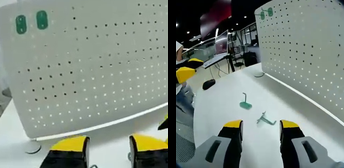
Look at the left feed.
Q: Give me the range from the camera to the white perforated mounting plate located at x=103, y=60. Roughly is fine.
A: Roughly 37 centimetres.
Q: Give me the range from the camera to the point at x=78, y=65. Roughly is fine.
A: Roughly 36 centimetres.
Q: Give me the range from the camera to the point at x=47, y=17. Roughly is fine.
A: Roughly 32 centimetres.
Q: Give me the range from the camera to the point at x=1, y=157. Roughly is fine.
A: Roughly 33 centimetres.
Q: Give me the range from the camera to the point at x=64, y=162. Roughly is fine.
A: Roughly 8 centimetres.
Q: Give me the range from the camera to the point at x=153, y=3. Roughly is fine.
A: Roughly 35 centimetres.
